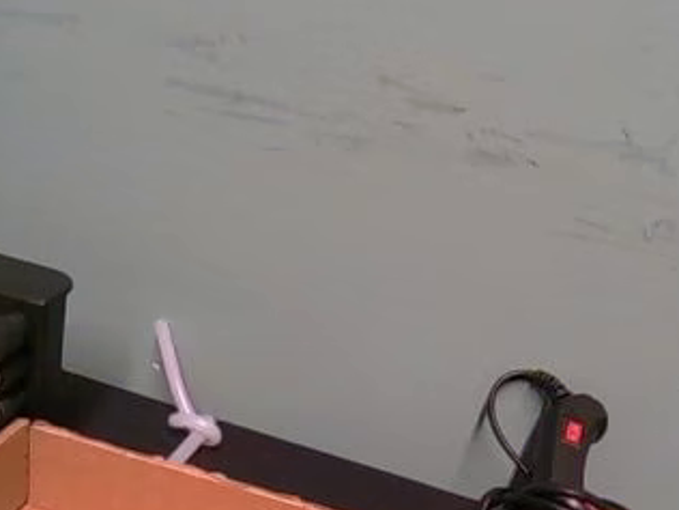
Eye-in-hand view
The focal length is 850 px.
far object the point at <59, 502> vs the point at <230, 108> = the point at <230, 108>
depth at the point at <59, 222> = 0.445 m
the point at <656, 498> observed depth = 0.391 m
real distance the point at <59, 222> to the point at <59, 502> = 0.154 m
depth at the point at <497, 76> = 0.364 m
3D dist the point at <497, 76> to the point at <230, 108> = 0.121 m
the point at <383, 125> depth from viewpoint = 0.383 m
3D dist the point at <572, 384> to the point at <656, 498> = 0.074 m
